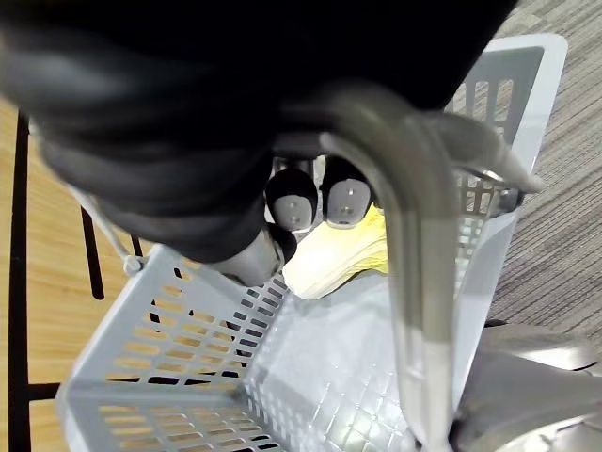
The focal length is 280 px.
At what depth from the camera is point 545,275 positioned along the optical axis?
501 millimetres

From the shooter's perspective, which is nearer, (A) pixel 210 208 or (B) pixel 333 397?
(A) pixel 210 208

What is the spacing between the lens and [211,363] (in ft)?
1.022

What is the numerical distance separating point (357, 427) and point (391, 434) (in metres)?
0.032

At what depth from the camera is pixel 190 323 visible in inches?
11.18

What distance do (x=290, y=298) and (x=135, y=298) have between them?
0.595ft

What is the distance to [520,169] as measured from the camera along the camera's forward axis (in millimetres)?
101

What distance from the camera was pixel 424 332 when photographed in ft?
0.246

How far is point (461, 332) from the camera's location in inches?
4.66

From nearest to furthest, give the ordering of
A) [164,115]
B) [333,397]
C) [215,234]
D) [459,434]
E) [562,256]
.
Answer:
[164,115]
[215,234]
[459,434]
[333,397]
[562,256]

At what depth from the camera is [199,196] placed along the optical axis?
0.191ft

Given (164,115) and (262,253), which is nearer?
(164,115)

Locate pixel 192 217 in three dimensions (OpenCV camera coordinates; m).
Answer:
(-0.023, -0.004, 0.064)

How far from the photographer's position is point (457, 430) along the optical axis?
0.159 metres

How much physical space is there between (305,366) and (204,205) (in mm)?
305

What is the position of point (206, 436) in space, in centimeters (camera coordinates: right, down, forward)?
(-8.0, 18.3, 26.1)

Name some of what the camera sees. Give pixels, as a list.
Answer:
- yellow-and-white vegetable (339, 253)

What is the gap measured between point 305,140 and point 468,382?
19.3 centimetres
